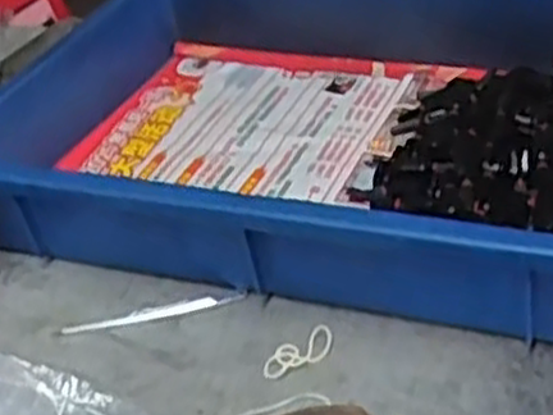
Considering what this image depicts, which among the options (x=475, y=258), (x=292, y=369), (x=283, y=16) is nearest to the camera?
(x=475, y=258)

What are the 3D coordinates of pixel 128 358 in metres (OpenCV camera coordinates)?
(-0.079, 0.081, 0.524)

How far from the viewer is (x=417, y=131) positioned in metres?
0.620

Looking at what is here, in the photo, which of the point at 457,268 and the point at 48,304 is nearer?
the point at 457,268

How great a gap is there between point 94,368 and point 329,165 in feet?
0.658

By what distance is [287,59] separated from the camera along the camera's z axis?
29.19 inches

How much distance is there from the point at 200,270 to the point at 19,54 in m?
0.427

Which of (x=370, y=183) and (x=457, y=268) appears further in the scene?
(x=370, y=183)

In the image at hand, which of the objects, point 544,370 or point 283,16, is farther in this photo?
point 283,16

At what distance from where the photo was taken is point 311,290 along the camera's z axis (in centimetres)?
51.1

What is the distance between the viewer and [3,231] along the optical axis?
1.949 ft

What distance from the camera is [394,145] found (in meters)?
0.626

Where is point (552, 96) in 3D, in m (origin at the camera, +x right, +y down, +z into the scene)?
(0.184, -0.074, 0.614)

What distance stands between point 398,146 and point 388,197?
0.059 meters

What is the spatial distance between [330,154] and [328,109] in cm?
5.6

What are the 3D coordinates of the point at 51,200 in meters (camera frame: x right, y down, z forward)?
(-0.124, -0.004, 0.536)

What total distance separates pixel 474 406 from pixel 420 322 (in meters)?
0.061

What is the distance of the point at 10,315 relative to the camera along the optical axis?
567 mm

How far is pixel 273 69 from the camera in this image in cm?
74.0

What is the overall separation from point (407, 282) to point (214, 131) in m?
0.253

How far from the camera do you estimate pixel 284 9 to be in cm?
74.0

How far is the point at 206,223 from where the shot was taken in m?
0.493

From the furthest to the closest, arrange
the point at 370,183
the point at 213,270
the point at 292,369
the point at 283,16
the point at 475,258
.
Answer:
the point at 283,16 → the point at 370,183 → the point at 213,270 → the point at 292,369 → the point at 475,258
